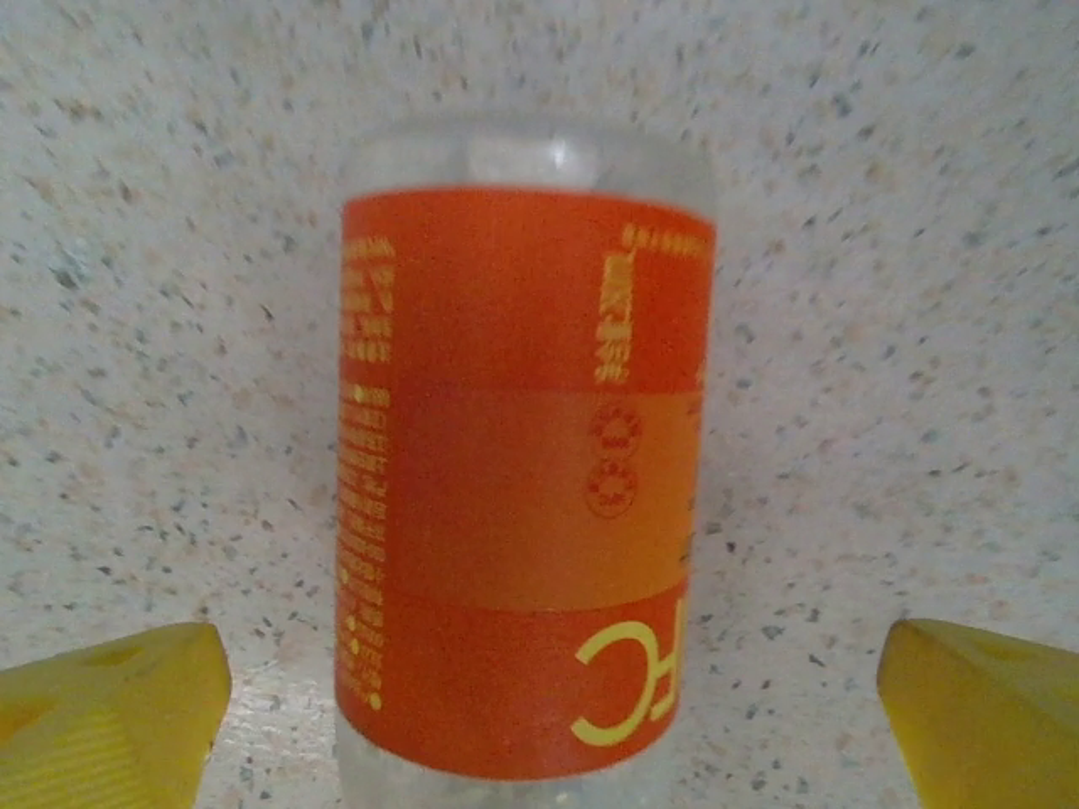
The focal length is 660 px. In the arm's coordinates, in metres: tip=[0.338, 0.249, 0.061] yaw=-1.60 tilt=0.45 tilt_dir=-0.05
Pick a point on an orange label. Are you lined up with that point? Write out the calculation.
Orange label: at (526, 327)
Where the gripper would land: (551, 656)
Error right in the image ≈ -0.002 m
Error up in the image ≈ 0.045 m
Image right, in the arm's axes = (cos(yaw), sin(yaw)) = (cos(-1.60), sin(-1.60)) = (-0.029, -1.000)
Image up, in the arm's axes = (-sin(yaw), cos(yaw)) = (1.000, -0.029)
Move = error right × image right + error up × image up = -0.002 × (-0.029, -1.000) + 0.045 × (1.000, -0.029) = (0.045, 0.001) m
New position = tip + move = (0.338, 0.249) + (0.045, 0.001) = (0.383, 0.250) m
Length of the move = √(0.045² + 0.001²) = 0.045 m
Lined up (within 0.02 m)? 0.045 ≥ 0.02, so no
